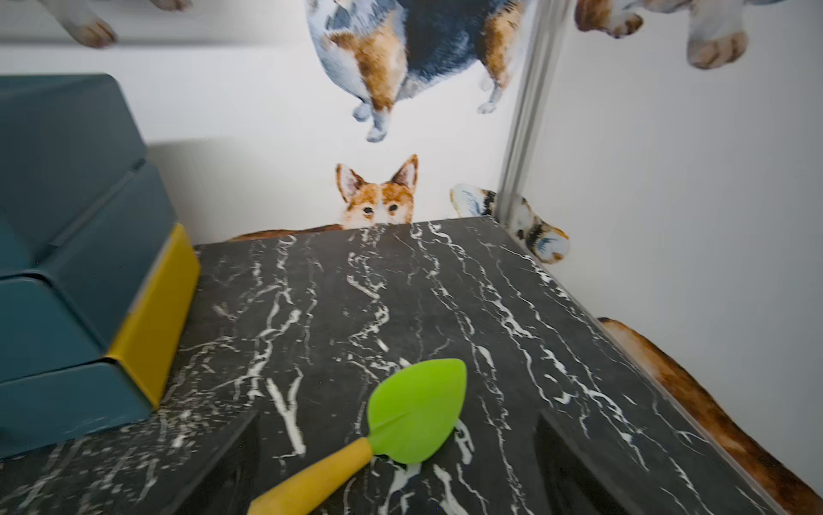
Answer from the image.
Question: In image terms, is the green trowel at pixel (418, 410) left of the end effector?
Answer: no

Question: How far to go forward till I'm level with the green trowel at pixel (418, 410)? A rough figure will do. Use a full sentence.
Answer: In the pointing direction, the distance still to close between the jaws and the green trowel at pixel (418, 410) is 4 inches.

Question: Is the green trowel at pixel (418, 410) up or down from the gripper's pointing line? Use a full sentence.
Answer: To aim directly at the green trowel at pixel (418, 410), the end effector must shift, in its own frame, down.

